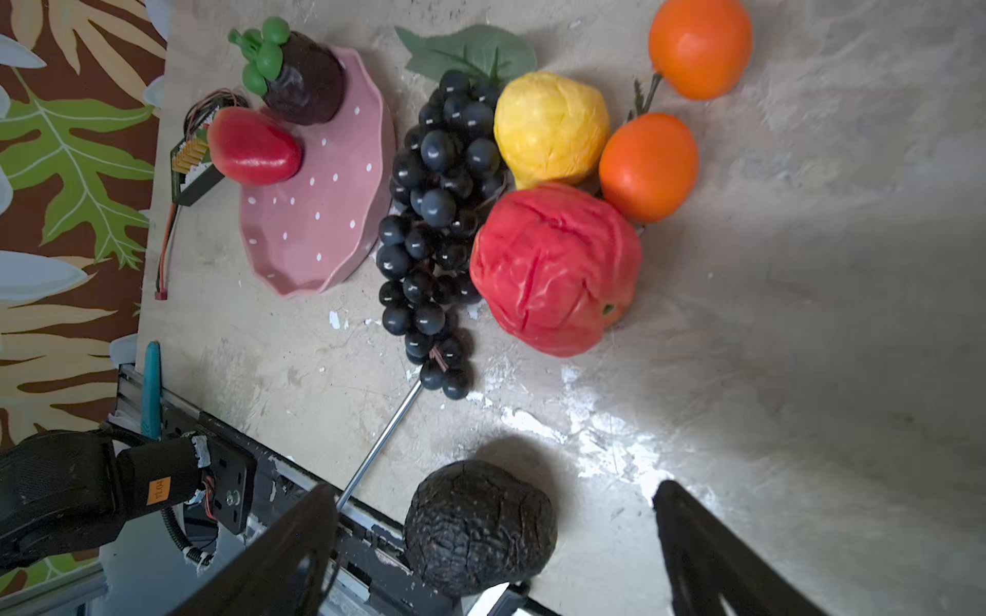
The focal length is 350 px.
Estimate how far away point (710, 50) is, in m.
0.135
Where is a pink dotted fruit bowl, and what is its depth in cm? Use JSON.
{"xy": [309, 221], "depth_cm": 30.1}
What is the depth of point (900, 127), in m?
0.134
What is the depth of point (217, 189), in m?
0.412
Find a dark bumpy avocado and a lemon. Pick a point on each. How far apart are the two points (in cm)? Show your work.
Dark bumpy avocado: at (480, 527), depth ≈ 16.1 cm
Lemon: at (552, 118), depth ≈ 15.3 cm
Offset in the image plane ≈ 17.6 cm
Depth offset = 16.1 - 15.3 = 0.8 cm
Straight-line distance = √(offset in the image plane² + depth offset²) = √(17.6² + 0.8²) = 17.6 cm
